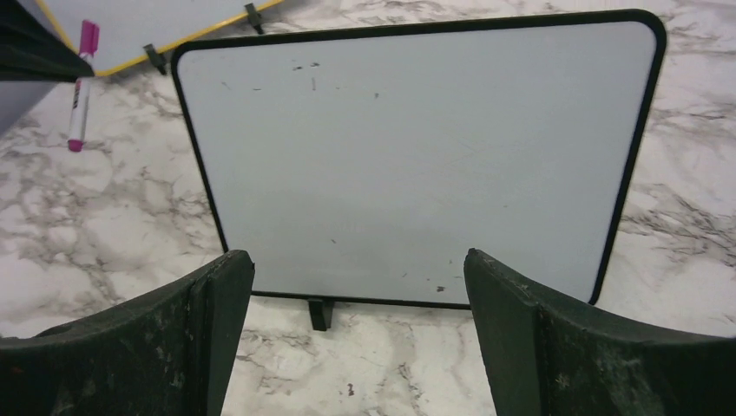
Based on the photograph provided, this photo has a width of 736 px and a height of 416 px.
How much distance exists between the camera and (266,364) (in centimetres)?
33.0

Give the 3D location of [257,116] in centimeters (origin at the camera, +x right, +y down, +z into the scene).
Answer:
(-7.7, -6.4, 25.8)

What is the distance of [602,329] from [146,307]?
9.2cm

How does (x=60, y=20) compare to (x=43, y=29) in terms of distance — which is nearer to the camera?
(x=43, y=29)

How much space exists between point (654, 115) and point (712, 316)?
0.694 feet

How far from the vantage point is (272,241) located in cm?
30.6

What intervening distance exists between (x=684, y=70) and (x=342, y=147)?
42.1 centimetres

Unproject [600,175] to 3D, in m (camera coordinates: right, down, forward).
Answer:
(0.145, -0.022, 0.236)

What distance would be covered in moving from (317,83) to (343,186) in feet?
0.240

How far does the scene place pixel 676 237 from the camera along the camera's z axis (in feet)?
1.095

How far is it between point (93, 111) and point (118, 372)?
0.589 metres

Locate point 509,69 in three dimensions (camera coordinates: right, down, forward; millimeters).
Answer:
(80, -82, 217)

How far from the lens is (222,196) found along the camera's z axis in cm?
29.3

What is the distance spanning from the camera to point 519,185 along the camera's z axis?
0.249 metres

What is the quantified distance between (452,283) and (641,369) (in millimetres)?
246

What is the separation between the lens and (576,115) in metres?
0.222

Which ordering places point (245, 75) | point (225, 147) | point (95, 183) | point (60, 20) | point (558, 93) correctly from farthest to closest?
point (60, 20) → point (95, 183) → point (225, 147) → point (245, 75) → point (558, 93)

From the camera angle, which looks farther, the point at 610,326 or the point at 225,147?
the point at 225,147

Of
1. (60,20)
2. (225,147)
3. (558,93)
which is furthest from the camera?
(60,20)

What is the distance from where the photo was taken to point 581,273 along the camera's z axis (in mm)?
272

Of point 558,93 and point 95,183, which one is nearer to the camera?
point 558,93

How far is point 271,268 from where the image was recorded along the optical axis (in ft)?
1.048

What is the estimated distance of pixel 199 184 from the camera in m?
0.434
